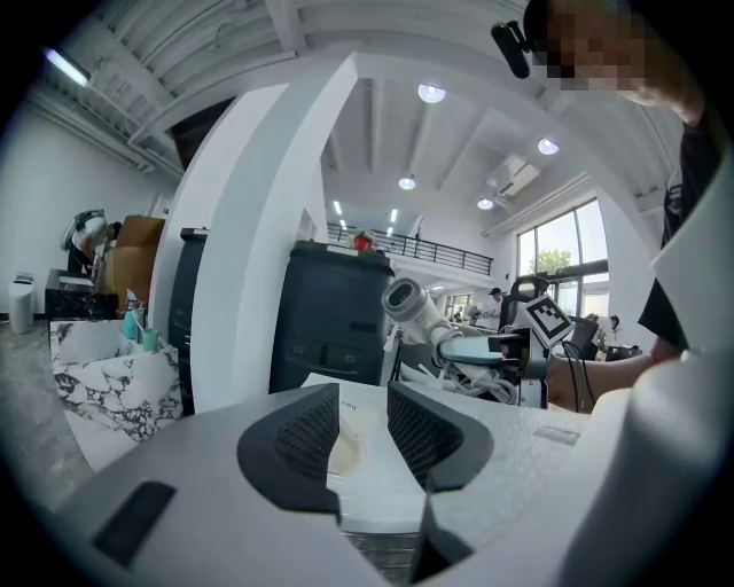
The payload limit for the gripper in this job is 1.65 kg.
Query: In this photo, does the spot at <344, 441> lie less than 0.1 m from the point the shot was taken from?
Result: No
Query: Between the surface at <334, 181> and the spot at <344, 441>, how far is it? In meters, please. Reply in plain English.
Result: Straight-line distance, the spot at <344, 441> to the surface at <334, 181>: 7.068 m.
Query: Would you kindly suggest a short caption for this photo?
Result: Gripper's view of a bright workshop
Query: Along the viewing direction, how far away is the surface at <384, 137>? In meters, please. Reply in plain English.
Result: The distance from the camera to the surface at <384, 137> is 4.277 m.
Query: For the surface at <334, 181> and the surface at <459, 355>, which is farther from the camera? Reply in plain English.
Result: Checking the surface at <334, 181> against the surface at <459, 355>, the farther from the camera turns out to be the surface at <334, 181>.
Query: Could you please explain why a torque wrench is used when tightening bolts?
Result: A torque wrench helps tighten a bolt to a set torque, so that it is neither too loose nor too tight.
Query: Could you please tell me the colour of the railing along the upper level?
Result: Black
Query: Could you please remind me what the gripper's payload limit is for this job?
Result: The gripper's payload limit for this job is 1.65 kg.
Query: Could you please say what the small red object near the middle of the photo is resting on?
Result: On a large dark case
